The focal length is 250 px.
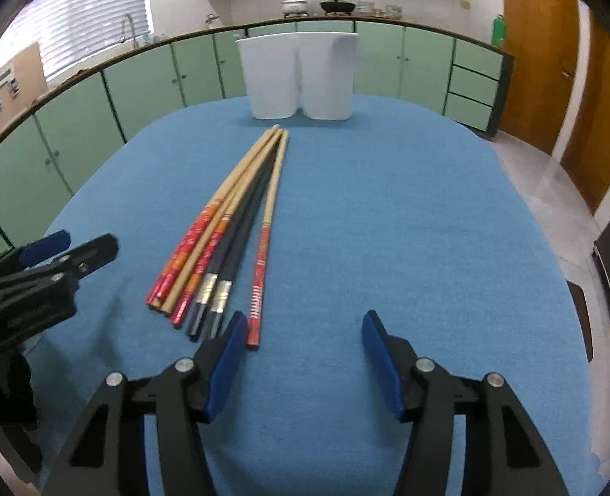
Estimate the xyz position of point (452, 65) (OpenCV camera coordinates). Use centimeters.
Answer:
(100.9, -127.2, 116.8)

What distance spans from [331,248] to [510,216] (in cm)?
17.8

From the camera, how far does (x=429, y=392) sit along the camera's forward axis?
0.059 metres

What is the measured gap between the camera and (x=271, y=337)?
0.124 metres

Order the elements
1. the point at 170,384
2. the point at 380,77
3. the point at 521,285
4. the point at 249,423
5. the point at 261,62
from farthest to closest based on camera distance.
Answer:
the point at 380,77 > the point at 261,62 > the point at 521,285 > the point at 249,423 > the point at 170,384

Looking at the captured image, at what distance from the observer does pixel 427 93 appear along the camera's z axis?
1420mm

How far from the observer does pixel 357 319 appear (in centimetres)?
12.8

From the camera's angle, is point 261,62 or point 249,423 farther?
point 261,62

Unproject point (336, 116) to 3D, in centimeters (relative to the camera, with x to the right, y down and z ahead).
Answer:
(4.0, -17.0, 29.1)

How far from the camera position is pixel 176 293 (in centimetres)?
13.7

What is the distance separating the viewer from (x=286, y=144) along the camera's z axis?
25.1 centimetres

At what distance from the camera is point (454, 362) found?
0.105 meters

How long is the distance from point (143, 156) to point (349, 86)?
292 mm

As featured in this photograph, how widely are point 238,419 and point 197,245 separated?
0.370ft

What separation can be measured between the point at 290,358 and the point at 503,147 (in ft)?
7.108

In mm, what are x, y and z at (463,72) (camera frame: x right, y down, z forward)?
(1091, -1227, 1158)

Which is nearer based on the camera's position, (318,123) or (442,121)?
(318,123)

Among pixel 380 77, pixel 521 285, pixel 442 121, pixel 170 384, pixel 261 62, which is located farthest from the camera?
pixel 380 77

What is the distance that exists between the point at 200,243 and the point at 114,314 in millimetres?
82

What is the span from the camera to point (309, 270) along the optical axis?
0.150m

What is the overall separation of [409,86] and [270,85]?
1729mm

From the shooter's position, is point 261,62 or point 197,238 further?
point 261,62

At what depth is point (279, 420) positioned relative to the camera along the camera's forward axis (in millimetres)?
96
